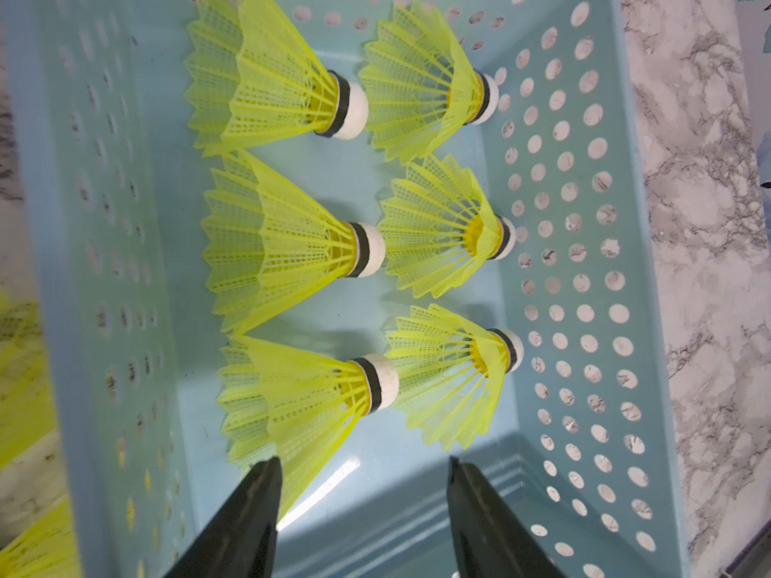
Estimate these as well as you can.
Sideways distance, fingertips to the shuttlecock at (428, 95)? Give it in inches.

The sideways correction needed to align the end effector with the shuttlecock at (428, 95) is 1.4 inches right.

Teleop check — nudging the hand 2.2 inches forward, would it still be short of the shuttlecock at (428, 95)?

yes

on the wrist cam picture how far up or down is the shuttlecock at (428, 95) from where the fingers aim
Give it in inches.

In the gripper's frame, the shuttlecock at (428, 95) sits relative to its pointing line, up or down, at 3.6 inches up.

